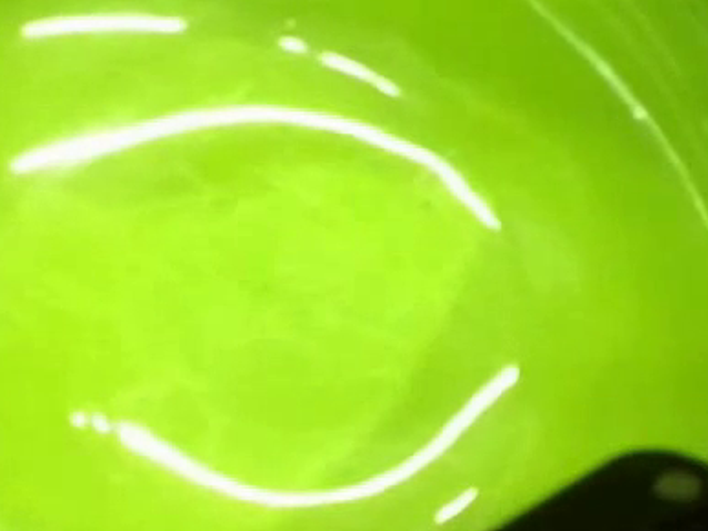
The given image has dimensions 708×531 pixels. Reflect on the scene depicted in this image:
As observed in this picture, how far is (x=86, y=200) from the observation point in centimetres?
23.3

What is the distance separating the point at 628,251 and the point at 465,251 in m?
0.03

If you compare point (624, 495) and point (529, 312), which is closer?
point (624, 495)

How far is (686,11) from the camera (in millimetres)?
191

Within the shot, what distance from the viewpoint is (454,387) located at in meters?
0.23

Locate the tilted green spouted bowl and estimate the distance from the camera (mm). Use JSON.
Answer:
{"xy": [207, 284], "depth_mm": 235}

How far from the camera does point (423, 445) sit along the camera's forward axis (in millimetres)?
235

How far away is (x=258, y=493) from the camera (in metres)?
0.24

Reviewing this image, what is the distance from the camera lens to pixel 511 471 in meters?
0.23

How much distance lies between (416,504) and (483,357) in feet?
0.09

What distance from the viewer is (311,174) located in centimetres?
23.1

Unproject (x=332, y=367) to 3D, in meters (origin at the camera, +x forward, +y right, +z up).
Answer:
(0.235, -0.003, -0.017)

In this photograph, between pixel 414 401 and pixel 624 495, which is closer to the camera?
pixel 624 495

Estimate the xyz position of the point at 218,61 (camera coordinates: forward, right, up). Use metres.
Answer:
(0.227, -0.021, 0.033)

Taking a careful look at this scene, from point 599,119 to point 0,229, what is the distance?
3.83 inches

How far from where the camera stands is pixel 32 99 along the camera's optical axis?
228mm

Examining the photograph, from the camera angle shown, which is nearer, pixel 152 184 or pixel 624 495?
pixel 624 495

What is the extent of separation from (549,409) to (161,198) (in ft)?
0.24
